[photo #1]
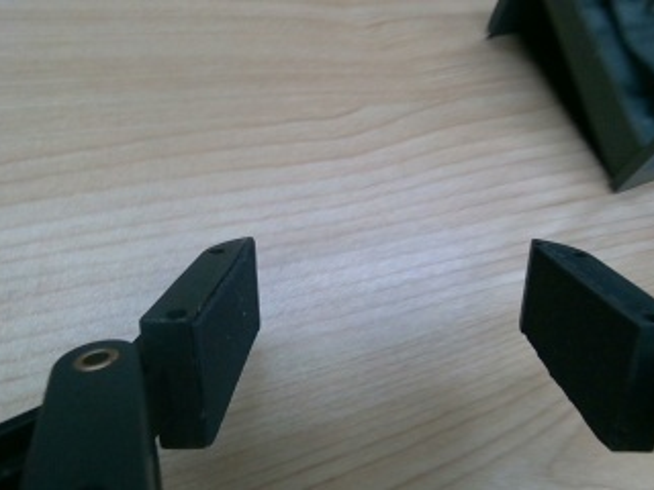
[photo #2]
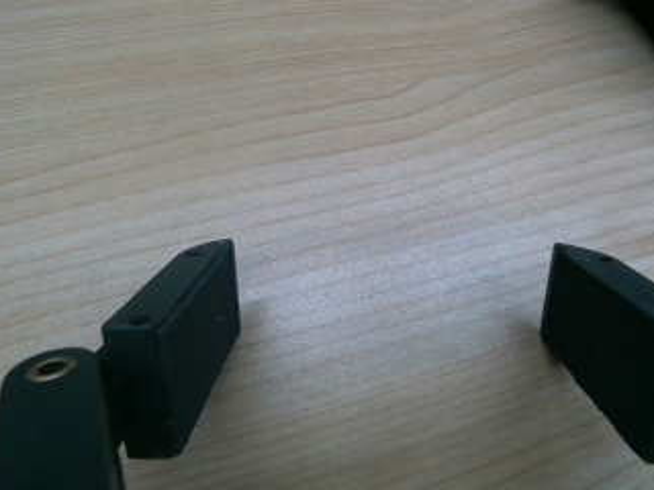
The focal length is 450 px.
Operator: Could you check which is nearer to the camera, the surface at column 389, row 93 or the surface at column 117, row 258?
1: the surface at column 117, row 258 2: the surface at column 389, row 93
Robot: 1
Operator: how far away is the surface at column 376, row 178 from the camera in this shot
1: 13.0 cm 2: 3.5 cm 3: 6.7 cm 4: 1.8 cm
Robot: 1
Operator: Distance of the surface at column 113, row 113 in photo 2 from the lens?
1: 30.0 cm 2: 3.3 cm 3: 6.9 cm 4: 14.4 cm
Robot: 4
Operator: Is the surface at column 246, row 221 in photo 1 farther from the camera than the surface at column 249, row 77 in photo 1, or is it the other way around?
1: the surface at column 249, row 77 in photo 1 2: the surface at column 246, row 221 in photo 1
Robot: 1
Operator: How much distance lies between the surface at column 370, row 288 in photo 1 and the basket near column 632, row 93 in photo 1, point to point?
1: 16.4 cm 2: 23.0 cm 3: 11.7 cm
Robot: 3
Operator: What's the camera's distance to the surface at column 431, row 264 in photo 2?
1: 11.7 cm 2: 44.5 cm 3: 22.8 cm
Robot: 1
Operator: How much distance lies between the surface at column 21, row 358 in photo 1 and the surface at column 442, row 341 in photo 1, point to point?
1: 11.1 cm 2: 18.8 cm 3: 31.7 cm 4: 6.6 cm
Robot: 1
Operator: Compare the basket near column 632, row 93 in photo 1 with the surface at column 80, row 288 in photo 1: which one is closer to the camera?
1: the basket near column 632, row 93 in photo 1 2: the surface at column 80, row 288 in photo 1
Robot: 2
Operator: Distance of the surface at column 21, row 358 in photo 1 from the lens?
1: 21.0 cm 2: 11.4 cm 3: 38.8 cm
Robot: 2
